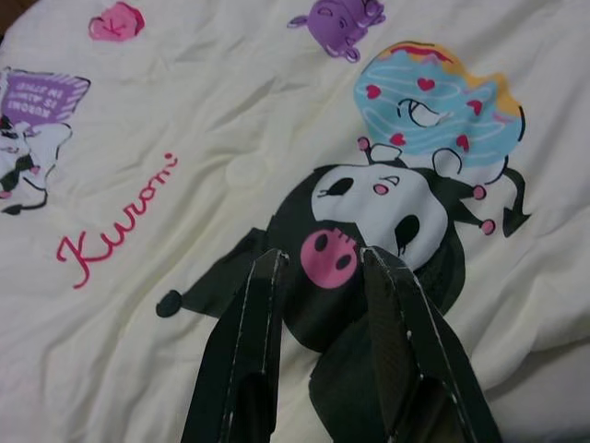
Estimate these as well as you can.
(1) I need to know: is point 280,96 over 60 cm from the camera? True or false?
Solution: false
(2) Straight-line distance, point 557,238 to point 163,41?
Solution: Roughly 43.1 cm.
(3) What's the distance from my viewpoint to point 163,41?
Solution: Estimated at 42.9 cm.
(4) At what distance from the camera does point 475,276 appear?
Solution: About 24.0 cm.
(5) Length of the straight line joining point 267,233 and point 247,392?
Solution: It comes to 19.1 cm.
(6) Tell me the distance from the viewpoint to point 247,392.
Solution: Roughly 6.7 cm from the viewpoint.
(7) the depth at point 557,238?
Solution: The depth is 24.0 cm.
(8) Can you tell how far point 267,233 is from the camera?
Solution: Roughly 25.7 cm from the viewpoint.
